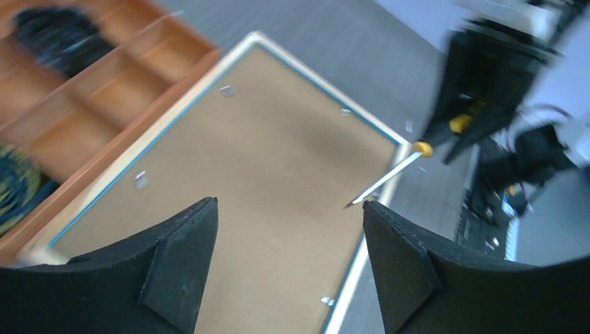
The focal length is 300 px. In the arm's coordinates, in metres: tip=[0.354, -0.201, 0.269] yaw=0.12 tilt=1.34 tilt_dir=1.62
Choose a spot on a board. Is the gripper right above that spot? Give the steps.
Board: at (264, 174)
Spot straight below the gripper: (228, 270)
Offset right in the image ≈ 0.038 m
Offset up in the image ≈ 0.131 m
Image right, in the arm's axes = (cos(yaw), sin(yaw)) = (cos(0.12), sin(0.12)) = (0.993, 0.120)
Image up, in the arm's axes = (-sin(yaw), cos(yaw)) = (-0.120, 0.993)
Move = offset right * image right + offset up * image up = 0.038 * (0.993, 0.120) + 0.131 * (-0.120, 0.993) = (0.022, 0.135) m
Goal = tip + move = (0.354, -0.201) + (0.022, 0.135) = (0.376, -0.066) m
Distance to move = sqrt(0.022^2 + 0.135^2) = 0.137 m
Lined up (within 0.02 m)? 0.137 >= 0.02, so no
